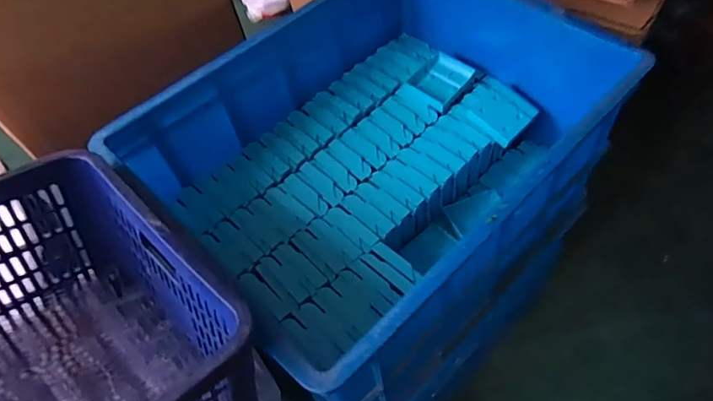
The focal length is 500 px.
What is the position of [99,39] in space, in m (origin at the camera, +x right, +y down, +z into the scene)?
(-0.462, -0.290, 0.920)

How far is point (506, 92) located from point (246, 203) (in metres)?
0.551

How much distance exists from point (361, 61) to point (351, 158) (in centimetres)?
27.6

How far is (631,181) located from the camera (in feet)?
6.253

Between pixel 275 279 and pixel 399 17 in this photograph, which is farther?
pixel 399 17

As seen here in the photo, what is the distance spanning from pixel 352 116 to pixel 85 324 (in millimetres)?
605

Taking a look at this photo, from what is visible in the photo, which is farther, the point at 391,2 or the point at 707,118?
the point at 707,118

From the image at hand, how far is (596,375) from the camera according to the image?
123.4 cm

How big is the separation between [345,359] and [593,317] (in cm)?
101.3

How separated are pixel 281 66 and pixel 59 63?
1.276ft

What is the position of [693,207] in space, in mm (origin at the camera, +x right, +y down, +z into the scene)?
(1220, 25, 1755)

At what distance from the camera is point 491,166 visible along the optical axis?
1.053 m

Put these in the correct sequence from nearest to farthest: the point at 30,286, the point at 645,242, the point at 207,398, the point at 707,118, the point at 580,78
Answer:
the point at 207,398
the point at 30,286
the point at 580,78
the point at 707,118
the point at 645,242

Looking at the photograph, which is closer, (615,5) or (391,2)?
(615,5)

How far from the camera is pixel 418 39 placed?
3.709 feet

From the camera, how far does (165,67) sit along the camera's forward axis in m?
1.022

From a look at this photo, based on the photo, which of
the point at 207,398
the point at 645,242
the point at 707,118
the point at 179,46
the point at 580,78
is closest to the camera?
the point at 207,398

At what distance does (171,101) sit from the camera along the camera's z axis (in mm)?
855

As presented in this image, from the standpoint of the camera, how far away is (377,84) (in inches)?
41.52

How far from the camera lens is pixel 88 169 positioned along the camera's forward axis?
70.8cm

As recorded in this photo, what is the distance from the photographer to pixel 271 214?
0.904m

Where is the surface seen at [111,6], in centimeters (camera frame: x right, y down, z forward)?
(-42.7, -34.0, 89.6)

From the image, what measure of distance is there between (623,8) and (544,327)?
2.425 feet
